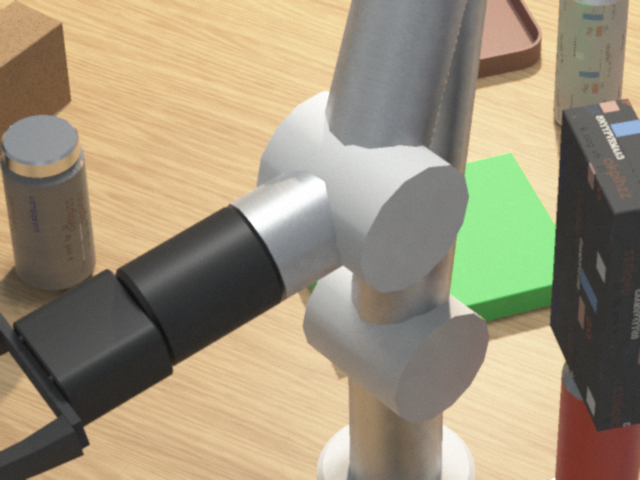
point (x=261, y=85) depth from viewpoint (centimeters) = 198
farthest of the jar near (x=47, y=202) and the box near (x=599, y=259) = jar
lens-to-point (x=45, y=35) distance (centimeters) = 191
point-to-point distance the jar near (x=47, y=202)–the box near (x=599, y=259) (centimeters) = 50
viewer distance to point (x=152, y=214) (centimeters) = 187
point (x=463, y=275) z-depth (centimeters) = 178
